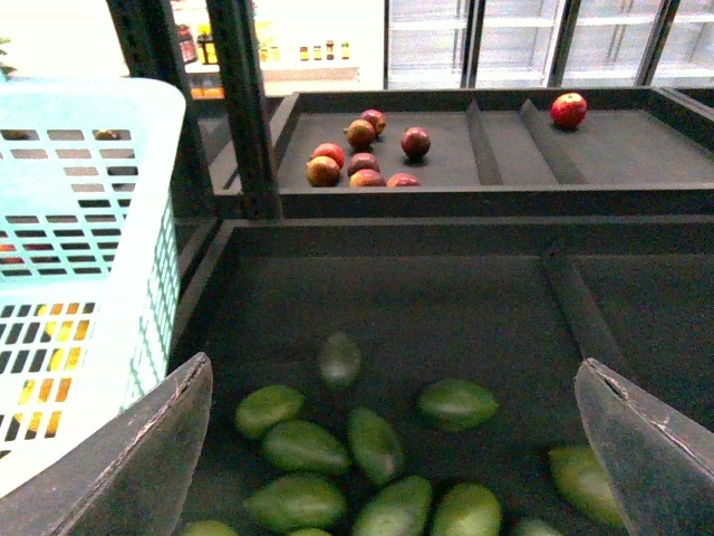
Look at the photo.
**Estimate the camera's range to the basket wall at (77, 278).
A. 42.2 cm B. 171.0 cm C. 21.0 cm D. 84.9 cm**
A

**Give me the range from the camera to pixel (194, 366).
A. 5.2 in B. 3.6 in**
B

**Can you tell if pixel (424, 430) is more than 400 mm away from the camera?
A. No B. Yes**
B

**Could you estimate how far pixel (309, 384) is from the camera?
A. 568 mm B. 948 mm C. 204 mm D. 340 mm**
A

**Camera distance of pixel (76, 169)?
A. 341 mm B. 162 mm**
A

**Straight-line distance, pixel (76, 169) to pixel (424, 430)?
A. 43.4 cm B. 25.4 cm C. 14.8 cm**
A

